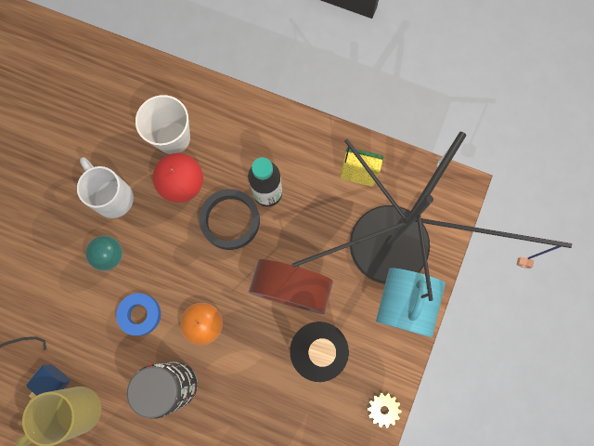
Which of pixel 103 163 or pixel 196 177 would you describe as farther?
pixel 103 163

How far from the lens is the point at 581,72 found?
198.8 cm

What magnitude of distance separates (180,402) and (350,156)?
16.68 inches

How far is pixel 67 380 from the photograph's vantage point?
899mm

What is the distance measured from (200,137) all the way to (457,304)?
45.02 inches

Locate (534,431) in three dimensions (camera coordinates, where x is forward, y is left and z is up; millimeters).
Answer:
(1745, -718, -631)

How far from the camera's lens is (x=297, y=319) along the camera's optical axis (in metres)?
0.933

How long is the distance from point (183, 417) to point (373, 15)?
1.594 metres

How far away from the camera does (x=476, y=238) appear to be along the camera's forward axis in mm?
1871

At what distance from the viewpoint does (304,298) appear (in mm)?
779

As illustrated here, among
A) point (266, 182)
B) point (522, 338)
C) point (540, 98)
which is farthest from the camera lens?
point (540, 98)

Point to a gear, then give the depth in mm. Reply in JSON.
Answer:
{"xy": [388, 414], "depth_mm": 886}

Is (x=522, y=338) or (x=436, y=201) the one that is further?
(x=522, y=338)

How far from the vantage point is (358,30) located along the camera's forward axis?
6.657 ft

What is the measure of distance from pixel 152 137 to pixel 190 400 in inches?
17.08

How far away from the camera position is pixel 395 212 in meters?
0.954

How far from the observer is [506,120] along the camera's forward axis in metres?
1.954

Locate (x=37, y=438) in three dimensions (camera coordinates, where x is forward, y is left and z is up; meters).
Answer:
(0.807, 0.363, -0.301)
